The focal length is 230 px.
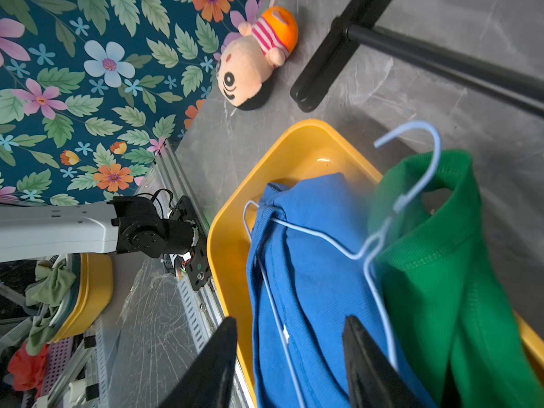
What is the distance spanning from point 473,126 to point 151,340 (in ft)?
2.140

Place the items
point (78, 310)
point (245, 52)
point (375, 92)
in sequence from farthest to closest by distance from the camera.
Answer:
point (78, 310), point (245, 52), point (375, 92)

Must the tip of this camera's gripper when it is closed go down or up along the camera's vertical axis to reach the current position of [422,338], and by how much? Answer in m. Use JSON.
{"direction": "down", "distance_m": 0.036}

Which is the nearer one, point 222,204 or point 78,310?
point 222,204

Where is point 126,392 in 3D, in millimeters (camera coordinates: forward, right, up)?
(537, -323, -392)

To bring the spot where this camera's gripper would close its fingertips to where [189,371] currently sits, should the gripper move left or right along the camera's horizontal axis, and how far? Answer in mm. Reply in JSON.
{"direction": "left", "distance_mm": 30}

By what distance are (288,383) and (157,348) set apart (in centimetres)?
41.0

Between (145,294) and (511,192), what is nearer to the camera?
(511,192)

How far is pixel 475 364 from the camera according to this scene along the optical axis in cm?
14.3

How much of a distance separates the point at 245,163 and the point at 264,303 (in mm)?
266

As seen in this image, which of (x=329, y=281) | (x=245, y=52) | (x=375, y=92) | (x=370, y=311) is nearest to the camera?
(x=370, y=311)

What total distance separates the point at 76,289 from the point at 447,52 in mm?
856

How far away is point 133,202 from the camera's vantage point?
40.0cm

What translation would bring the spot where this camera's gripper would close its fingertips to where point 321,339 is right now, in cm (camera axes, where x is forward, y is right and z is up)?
(8.7, 3.5, -5.2)

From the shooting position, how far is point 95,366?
655 millimetres

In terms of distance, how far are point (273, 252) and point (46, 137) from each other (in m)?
0.620

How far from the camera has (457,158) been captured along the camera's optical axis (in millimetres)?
175

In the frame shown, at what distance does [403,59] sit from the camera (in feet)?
0.897

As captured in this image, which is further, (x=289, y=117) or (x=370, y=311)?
(x=289, y=117)

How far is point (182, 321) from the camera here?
464 millimetres

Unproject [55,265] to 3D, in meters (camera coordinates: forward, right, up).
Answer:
(0.648, -0.578, -0.151)

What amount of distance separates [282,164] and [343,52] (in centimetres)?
17.9

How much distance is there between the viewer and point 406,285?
16.4cm

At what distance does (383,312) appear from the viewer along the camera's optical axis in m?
0.156

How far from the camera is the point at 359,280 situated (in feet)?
0.580

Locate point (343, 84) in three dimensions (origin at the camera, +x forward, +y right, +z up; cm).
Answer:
(33.0, 10.7, 16.5)

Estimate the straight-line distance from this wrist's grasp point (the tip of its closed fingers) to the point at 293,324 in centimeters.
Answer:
11.6
